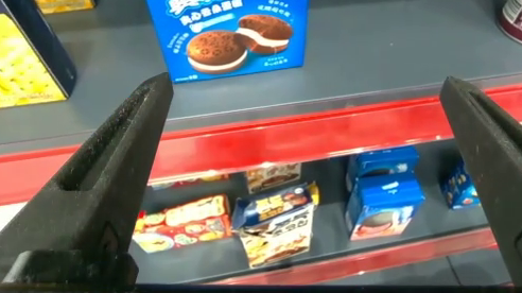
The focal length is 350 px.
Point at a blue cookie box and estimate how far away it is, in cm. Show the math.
Pixel: (459, 192)
Opposite edges: (451, 173), (465, 207)
Span in the image = sqrt((465 - 451)**2 + (207 - 173)**2) = 37 px
True span ~ 6.7 cm
Depth = focal length * true span / span in the image = 350 * 6.7 / 37 = 63.4 cm
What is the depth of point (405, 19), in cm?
34.0
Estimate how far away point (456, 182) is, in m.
0.62
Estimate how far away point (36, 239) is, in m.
0.07
